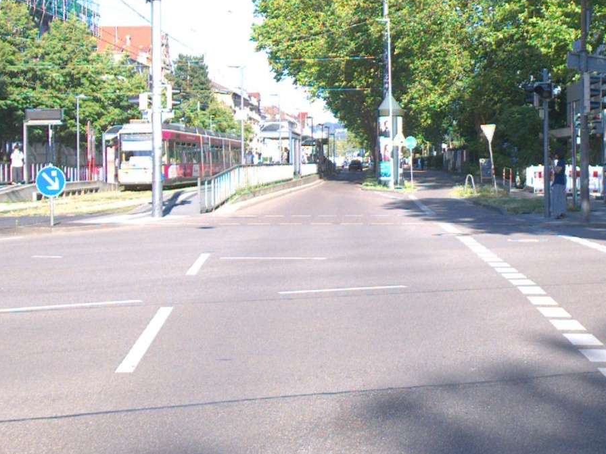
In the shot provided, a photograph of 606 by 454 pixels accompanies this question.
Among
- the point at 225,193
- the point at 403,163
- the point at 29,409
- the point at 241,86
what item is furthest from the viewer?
the point at 403,163

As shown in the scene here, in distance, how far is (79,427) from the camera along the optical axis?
6111mm

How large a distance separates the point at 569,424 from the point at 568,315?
390 cm

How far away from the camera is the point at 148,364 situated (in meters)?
7.65

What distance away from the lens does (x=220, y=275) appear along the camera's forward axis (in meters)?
13.0

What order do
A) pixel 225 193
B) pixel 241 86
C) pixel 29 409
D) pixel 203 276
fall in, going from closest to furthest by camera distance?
pixel 29 409, pixel 203 276, pixel 225 193, pixel 241 86

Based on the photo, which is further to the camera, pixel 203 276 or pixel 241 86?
pixel 241 86

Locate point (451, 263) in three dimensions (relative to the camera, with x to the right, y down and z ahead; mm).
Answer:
(1934, 451, 14181)

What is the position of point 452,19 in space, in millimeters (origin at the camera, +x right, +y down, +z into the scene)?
(8434, -11211, 60852)

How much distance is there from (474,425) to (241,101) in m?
34.8

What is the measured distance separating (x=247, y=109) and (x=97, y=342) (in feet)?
105

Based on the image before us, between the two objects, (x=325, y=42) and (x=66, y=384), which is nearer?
(x=66, y=384)

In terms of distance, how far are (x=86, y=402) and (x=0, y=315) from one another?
3587 millimetres

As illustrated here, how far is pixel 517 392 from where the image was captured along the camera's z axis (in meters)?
6.85

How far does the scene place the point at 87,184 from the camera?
51.5 meters

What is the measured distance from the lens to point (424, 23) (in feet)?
199

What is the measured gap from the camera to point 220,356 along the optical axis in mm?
8028

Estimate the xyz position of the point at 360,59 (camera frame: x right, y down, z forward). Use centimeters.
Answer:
(403, -1128, 7674)

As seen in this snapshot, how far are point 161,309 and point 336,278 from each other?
2.93 metres

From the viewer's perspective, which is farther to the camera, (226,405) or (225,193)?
(225,193)

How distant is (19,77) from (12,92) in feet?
5.24

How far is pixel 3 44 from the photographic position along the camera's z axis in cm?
7605

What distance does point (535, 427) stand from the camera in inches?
242
